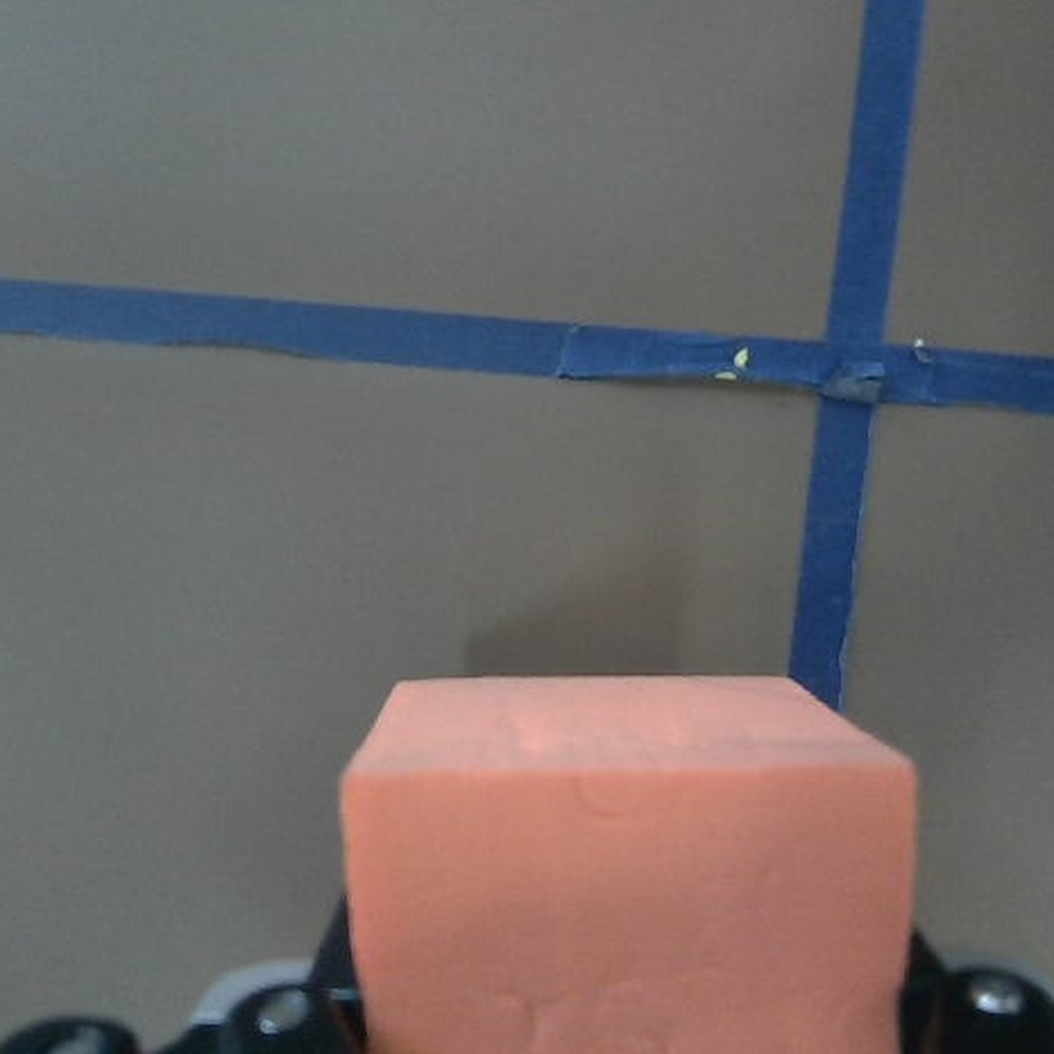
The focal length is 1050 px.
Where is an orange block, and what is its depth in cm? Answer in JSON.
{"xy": [617, 862], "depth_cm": 12.3}
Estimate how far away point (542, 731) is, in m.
0.142
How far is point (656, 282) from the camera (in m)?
0.184
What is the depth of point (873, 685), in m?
0.183
